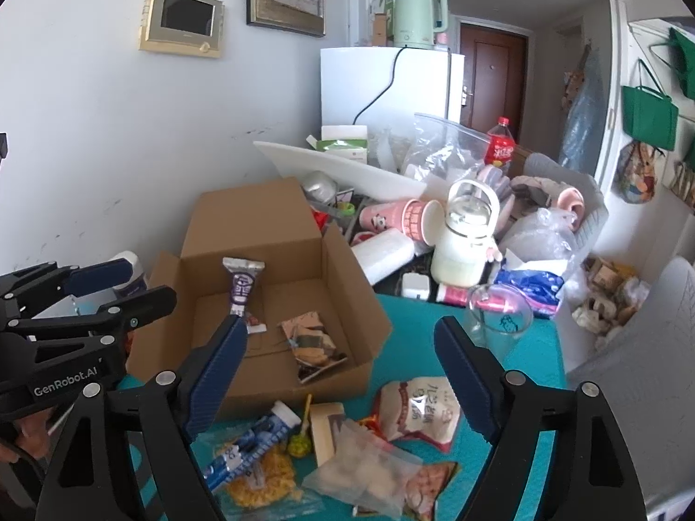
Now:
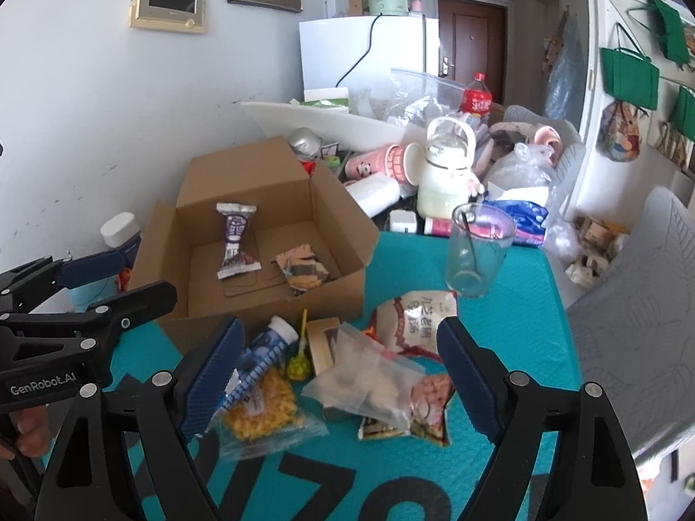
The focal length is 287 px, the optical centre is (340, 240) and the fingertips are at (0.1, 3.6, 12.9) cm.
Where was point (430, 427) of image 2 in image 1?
[421, 514]
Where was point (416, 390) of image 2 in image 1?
[411, 482]
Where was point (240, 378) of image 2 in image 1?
[243, 458]
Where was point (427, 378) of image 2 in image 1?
[424, 469]
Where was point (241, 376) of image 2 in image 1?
[243, 456]
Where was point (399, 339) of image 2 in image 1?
[401, 426]
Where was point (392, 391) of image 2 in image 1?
[388, 484]
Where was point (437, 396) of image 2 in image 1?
[430, 488]
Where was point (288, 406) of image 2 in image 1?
[287, 483]
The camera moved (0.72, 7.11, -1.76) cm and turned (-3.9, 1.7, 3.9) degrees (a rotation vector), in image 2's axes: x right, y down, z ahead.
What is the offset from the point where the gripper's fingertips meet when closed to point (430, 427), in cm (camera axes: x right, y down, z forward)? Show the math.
Match in image 1: (421, 514)
Lens distortion: too large to triangulate
Estimated depth ≈ 19.3 cm
Right of the camera ≈ 7.5 cm
Down from the camera ≈ 15.4 cm
Offset = (right, down, depth) − fingertips = (7.5, 15.4, 19.3) − (0.1, 3.6, 12.9) = (7.4, 11.8, 6.4) cm
Would the fingertips close on that exact spot? no
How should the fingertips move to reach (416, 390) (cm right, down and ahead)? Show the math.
Match in image 1: (411, 482)
Lens distortion: too large to triangulate
Estimated depth ≈ 22.0 cm
Right of the camera ≈ 6.5 cm
Down from the camera ≈ 13.0 cm
Offset = (right, down, depth) − fingertips = (6.5, 13.0, 22.0) − (0.1, 3.6, 12.9) = (6.4, 9.4, 9.1) cm
Would the fingertips close on that exact spot? no
